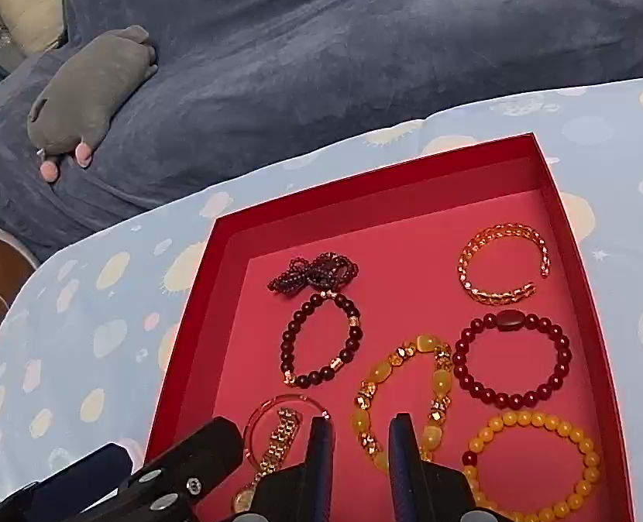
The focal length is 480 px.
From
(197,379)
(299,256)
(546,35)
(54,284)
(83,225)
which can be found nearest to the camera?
(197,379)

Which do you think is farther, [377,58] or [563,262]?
[377,58]

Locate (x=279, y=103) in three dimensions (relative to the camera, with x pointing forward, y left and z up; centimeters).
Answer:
(85.1, 8.0, 29.0)

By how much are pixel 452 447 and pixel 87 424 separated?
0.305 metres

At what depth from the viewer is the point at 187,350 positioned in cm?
29.9

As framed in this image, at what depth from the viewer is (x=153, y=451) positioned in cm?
24.7

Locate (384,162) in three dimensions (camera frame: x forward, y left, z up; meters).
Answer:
(0.409, -0.054, 0.086)

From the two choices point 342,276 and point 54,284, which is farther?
point 54,284

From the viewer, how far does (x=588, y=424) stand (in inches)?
7.63

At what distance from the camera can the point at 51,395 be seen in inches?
16.26

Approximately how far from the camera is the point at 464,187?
316mm

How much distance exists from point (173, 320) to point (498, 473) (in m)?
0.290

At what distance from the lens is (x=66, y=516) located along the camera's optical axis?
0.493ft

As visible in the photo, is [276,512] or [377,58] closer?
[276,512]

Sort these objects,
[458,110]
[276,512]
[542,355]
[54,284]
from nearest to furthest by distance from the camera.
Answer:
1. [276,512]
2. [542,355]
3. [458,110]
4. [54,284]

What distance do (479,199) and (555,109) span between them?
132 millimetres

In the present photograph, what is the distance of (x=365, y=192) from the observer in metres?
0.333

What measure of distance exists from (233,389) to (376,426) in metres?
0.108

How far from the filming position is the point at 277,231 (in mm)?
369

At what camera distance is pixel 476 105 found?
1.354 ft

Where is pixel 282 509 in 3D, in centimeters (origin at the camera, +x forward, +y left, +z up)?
(8.3, 0.8, -4.7)

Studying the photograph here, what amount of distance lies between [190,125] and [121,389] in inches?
26.67

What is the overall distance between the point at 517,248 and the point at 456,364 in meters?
0.090
